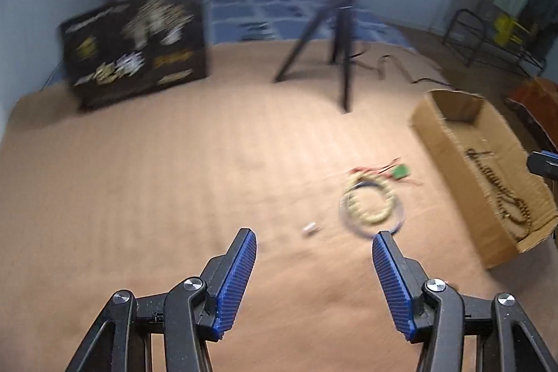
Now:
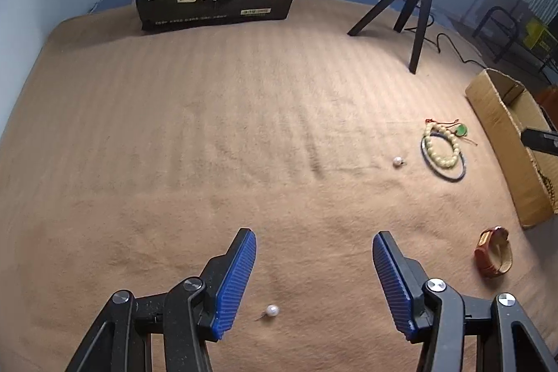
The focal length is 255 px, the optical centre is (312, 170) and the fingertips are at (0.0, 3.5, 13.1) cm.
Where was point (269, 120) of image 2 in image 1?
[176, 201]
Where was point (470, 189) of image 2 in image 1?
[409, 241]
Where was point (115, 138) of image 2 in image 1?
[59, 225]
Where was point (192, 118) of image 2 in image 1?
[115, 204]
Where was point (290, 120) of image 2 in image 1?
[195, 198]
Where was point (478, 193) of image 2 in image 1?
[421, 243]
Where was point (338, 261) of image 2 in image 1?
[238, 339]
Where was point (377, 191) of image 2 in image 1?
[284, 266]
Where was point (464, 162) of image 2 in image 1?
[402, 210]
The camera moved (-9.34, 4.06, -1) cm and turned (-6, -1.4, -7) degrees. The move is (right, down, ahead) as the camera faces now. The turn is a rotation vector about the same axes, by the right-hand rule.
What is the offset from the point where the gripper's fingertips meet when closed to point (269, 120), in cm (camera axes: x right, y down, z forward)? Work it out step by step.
Same point in image 1: (176, 201)
Lens distortion: too large to triangulate
Estimated depth ≈ 25.1 cm
Right of the camera = (x - centre x) · depth / focal length = (269 - 312) · 25.1 / 255 = -4.2 cm
Down from the camera = (y - centre y) · depth / focal length = (120 - 170) · 25.1 / 255 = -4.9 cm
From the fingertips = (right, down, depth) - fingertips = (-4.2, -4.9, 25.1) - (0.0, 3.5, 13.1) = (-4.2, -8.4, 12.0) cm
Between the fingers? no
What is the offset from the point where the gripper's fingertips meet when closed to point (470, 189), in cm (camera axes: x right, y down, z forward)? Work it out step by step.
Same point in image 1: (409, 241)
Lens distortion: too large to triangulate
Estimated depth ≈ 27.3 cm
Right of the camera ≈ 19.7 cm
Down from the camera ≈ 2.4 cm
From the fingertips = (right, down, depth) - fingertips = (19.7, 2.4, 27.3) - (0.0, 3.5, 13.1) = (19.7, -1.1, 14.2) cm
Between the fingers? no
